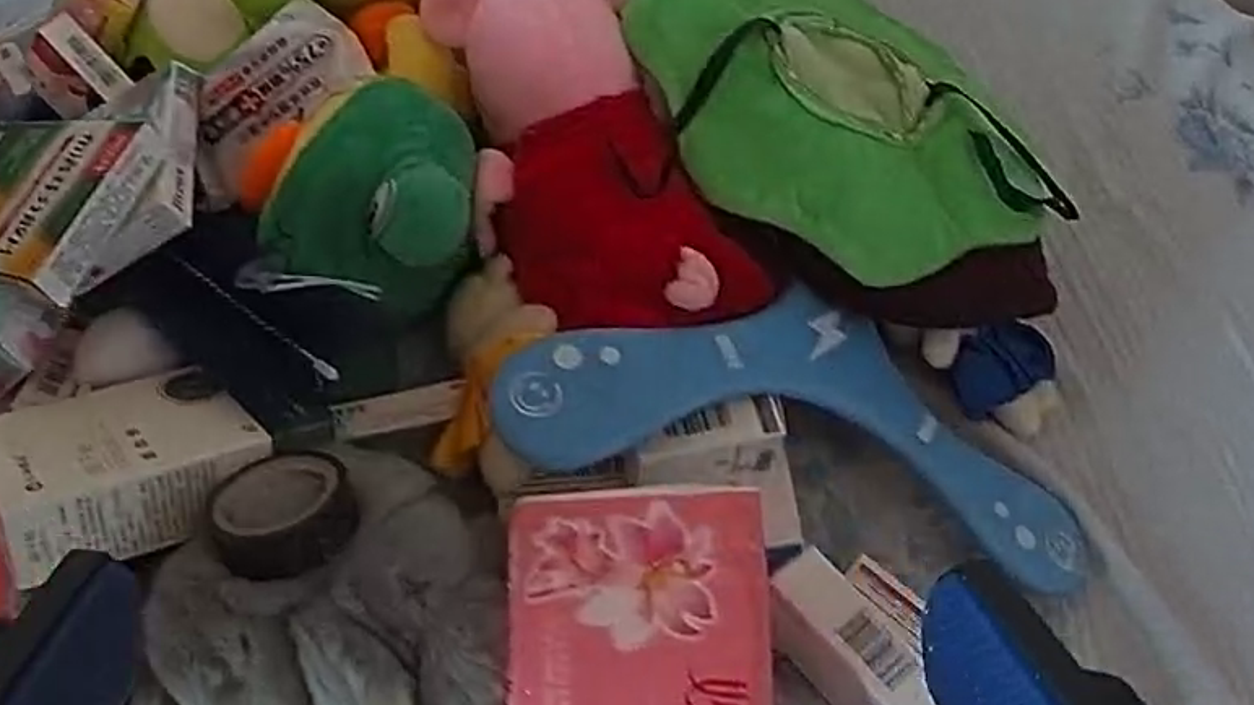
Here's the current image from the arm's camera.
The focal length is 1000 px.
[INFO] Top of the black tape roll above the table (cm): 8.2
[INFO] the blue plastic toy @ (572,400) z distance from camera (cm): 36.3
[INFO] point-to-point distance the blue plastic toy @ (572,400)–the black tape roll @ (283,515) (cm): 11.2
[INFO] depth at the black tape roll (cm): 33.5
